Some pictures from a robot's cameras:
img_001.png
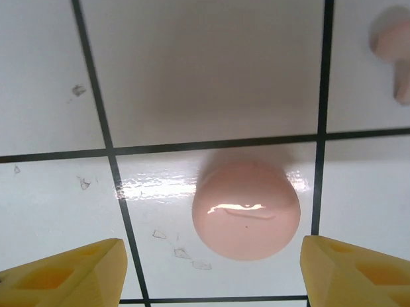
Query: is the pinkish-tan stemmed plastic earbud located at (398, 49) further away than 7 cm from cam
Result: Yes
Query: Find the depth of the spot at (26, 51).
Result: ~11.2 cm
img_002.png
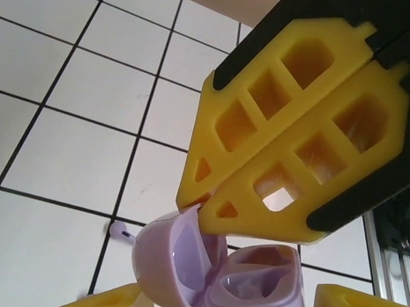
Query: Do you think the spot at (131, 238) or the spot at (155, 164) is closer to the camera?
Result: The spot at (131, 238)
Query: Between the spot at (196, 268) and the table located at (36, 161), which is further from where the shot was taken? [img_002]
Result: The table located at (36, 161)
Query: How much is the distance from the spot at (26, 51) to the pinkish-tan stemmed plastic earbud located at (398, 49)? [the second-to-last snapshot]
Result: ~15.4 cm
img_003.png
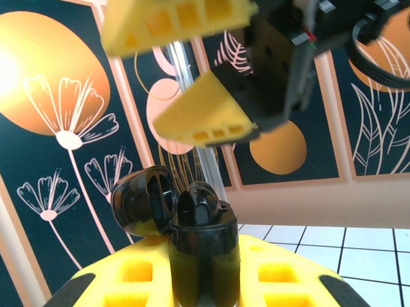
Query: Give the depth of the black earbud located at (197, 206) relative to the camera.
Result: ~7.0 cm
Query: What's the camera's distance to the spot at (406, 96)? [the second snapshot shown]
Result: ~6.9 cm
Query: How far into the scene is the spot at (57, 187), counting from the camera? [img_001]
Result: ~13.6 cm
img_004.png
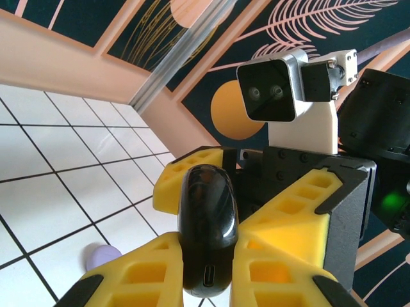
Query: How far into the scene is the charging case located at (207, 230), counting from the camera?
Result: ~7.7 cm
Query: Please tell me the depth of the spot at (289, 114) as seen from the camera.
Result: ~15.9 cm
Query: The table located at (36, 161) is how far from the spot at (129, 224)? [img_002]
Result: ~10.2 cm
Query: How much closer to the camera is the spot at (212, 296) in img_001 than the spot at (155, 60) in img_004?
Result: 59.8 cm
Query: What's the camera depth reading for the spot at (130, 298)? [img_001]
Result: ~16.2 cm
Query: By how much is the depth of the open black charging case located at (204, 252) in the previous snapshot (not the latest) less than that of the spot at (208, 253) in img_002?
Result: 2.9 cm
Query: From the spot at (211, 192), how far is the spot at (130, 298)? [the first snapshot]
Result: ~10.0 cm
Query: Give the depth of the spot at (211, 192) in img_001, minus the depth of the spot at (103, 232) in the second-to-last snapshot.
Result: -46.5 cm
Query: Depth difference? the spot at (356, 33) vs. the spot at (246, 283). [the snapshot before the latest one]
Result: ~7.8 cm
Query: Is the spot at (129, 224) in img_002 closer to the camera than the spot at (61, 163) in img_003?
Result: Yes
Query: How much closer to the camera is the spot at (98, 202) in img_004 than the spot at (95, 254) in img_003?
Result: 15.7 cm
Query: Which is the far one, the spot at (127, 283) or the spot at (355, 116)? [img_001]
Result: The spot at (127, 283)
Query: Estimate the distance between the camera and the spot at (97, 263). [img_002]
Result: ~29.9 cm
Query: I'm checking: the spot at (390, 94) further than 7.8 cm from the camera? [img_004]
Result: Yes
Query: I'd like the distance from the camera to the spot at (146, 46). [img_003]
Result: ~10.3 cm
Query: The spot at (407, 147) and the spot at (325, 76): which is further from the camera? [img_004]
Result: The spot at (407, 147)
